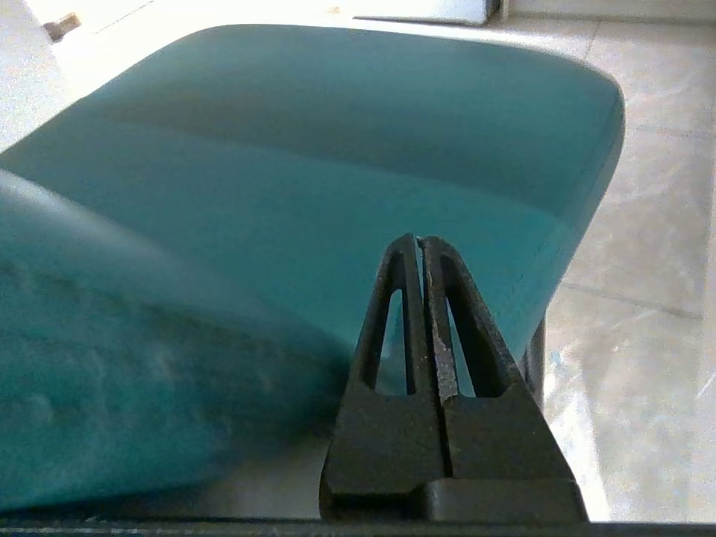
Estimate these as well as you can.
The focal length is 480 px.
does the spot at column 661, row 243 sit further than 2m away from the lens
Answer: no
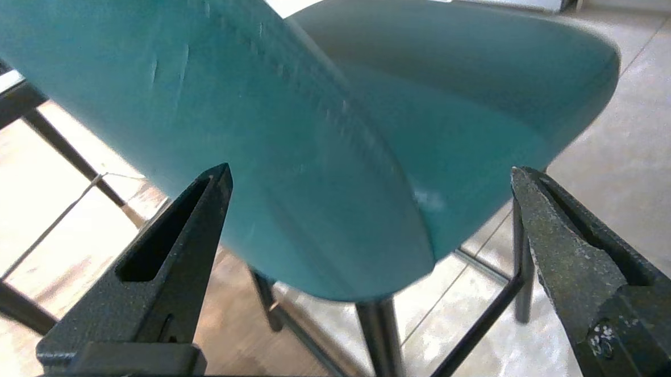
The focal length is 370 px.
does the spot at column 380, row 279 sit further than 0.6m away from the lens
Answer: no
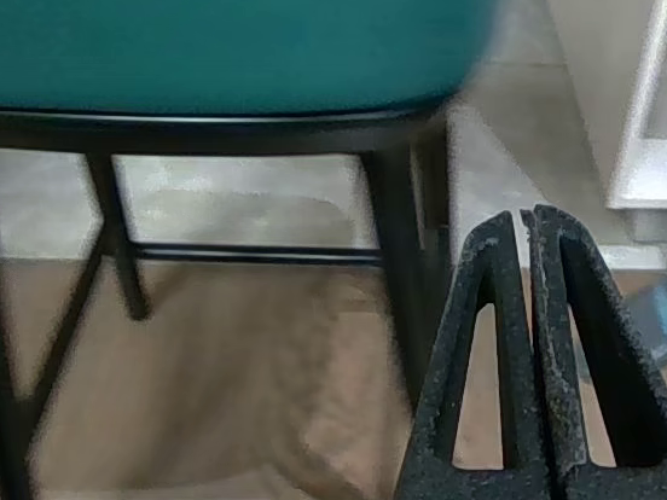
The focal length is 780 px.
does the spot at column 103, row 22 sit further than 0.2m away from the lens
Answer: yes
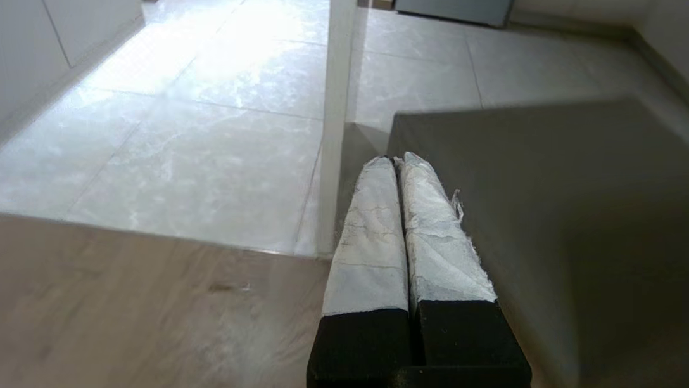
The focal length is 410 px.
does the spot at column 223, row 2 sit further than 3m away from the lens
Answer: no
